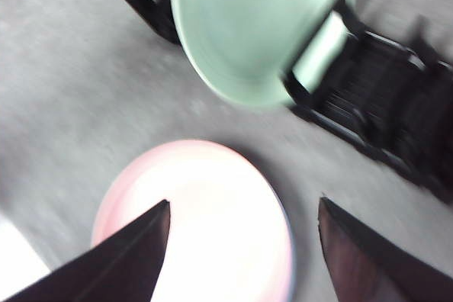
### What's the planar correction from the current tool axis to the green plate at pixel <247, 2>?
It's 0.004 m right and 0.064 m up.

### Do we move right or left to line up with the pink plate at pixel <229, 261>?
Left for the pink plate at pixel <229, 261>.

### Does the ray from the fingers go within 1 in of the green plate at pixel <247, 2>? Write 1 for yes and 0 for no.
0

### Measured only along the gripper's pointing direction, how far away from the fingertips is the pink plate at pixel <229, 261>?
0.165 m along the approach axis.

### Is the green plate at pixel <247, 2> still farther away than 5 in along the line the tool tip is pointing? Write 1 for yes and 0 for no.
1

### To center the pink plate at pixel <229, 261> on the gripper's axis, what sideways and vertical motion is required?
Move the gripper 0.014 m left and 0.174 m down.

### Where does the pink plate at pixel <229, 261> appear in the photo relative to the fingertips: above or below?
The pink plate at pixel <229, 261> appears below the fingertips in the photo.

